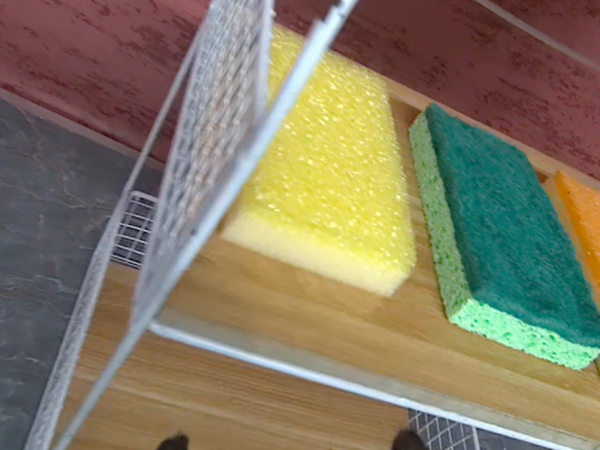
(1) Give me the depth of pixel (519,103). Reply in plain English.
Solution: Somewhere near 498 mm.
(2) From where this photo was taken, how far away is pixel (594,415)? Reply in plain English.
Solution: About 240 mm from the camera.
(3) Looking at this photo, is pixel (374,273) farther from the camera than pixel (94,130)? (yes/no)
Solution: no
